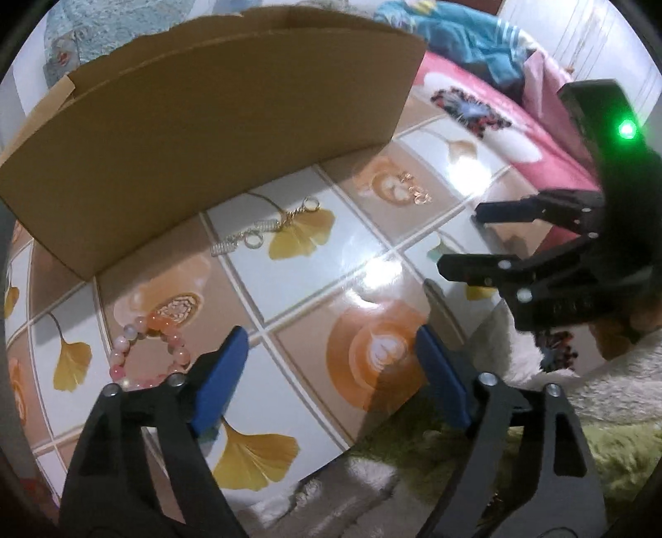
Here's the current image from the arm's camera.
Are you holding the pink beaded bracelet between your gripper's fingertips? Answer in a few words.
No, it's lying on the tile-patterned surface.
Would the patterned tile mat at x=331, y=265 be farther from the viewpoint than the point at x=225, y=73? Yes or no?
Yes.
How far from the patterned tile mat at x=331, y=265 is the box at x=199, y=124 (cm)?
It's about 11.1 cm.
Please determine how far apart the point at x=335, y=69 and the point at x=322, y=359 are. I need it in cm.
That's roughly 16.7 cm.
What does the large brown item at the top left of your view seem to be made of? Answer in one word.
Cardboard
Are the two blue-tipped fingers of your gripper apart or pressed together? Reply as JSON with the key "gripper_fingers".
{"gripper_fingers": "apart"}
